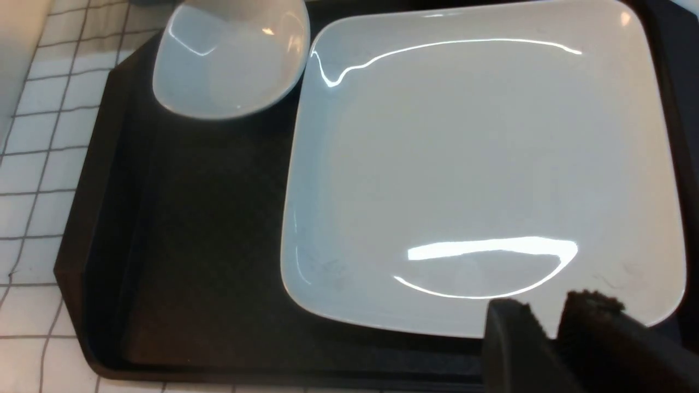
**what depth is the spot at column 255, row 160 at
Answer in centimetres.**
About 38.5 cm.

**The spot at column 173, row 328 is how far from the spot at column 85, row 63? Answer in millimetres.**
About 277 mm.

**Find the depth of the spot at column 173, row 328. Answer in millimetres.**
About 346 mm.

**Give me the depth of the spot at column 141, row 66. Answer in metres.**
About 0.411 m.

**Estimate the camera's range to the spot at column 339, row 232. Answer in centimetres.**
About 34.7 cm.

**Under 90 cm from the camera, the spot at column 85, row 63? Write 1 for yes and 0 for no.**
1

